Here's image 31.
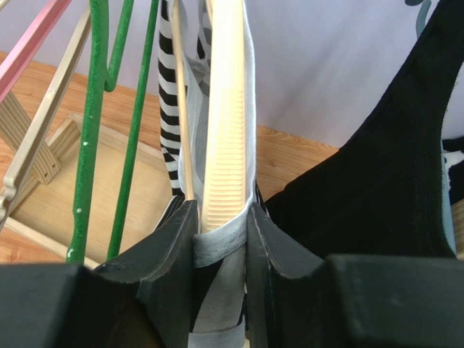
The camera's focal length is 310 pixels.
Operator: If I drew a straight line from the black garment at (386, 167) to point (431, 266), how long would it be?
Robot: The distance separating the black garment at (386, 167) and point (431, 266) is roughly 242 mm.
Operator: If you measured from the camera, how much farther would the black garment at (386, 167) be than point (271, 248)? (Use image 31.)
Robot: Depth-wise, the black garment at (386, 167) exceeds point (271, 248) by 165 mm.
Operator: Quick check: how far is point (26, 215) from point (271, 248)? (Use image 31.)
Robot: A string stretched from point (26, 215) to point (271, 248) would measure 583 mm.
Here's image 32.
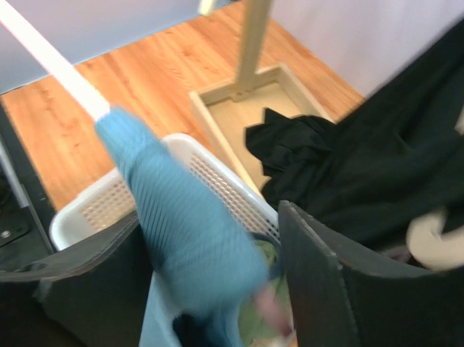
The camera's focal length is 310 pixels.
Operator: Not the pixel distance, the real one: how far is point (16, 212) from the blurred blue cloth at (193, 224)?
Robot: Measured in 3D, the distance from point (16, 212) to the blurred blue cloth at (193, 224) is 569 mm.
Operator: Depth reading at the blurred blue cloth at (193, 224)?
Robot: The blurred blue cloth at (193, 224) appears at a camera distance of 106 mm.
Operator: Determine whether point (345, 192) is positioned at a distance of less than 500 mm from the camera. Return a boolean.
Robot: true
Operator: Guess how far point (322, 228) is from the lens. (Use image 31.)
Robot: Point (322, 228) lies at roughly 331 mm from the camera.
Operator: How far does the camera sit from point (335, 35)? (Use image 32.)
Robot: In camera coordinates, point (335, 35) has a depth of 732 mm.
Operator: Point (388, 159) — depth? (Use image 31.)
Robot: Point (388, 159) is at a depth of 251 mm.
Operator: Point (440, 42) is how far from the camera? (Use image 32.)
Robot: Point (440, 42) appears at a camera distance of 391 mm.
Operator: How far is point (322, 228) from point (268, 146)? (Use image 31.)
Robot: Between point (322, 228) and point (268, 146), the distance is 360 mm.
